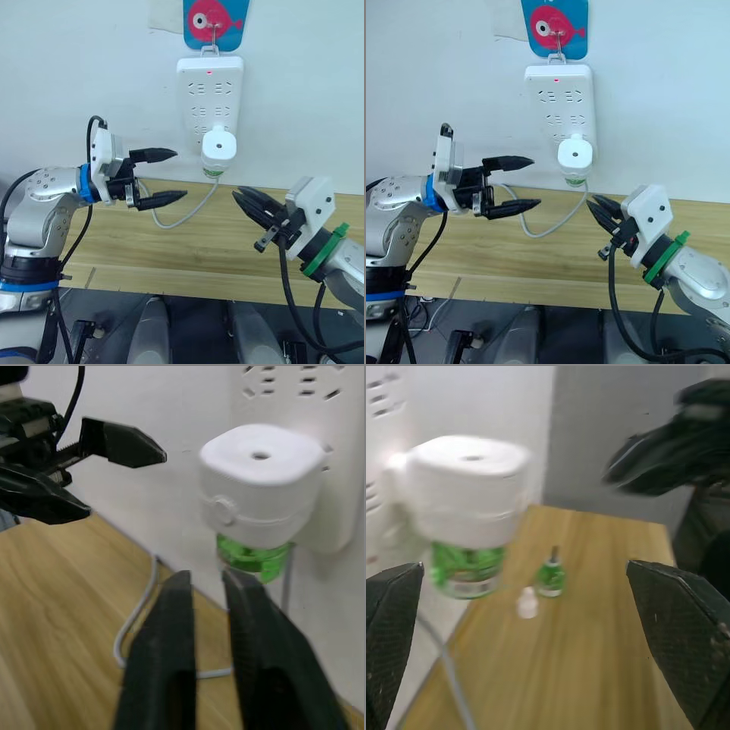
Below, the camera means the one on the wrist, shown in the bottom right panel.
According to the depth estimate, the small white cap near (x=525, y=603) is 38.2 centimetres from the camera.
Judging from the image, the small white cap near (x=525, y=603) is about 4.2 centimetres long.
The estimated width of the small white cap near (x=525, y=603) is 2.8 centimetres.
